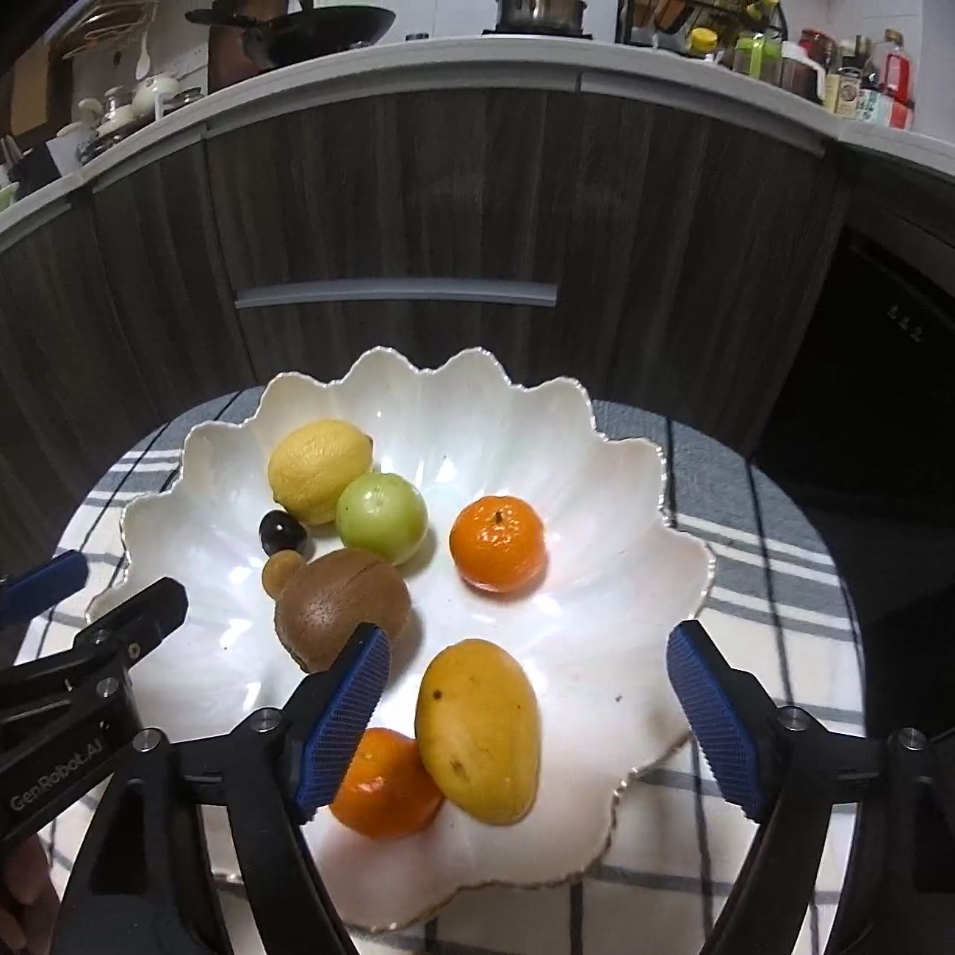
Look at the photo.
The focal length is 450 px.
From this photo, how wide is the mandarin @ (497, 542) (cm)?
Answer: Best guess: 4.8 centimetres.
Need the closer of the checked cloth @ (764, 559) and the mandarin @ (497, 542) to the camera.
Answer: The mandarin, it seems.
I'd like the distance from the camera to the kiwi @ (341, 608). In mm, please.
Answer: 165 millimetres or so.
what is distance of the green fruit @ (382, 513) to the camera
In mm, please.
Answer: Approximately 205 millimetres.
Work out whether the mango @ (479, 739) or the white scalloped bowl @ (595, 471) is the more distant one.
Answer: Probably the white scalloped bowl.
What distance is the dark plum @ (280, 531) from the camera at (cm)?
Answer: Approximately 21.5 centimetres.
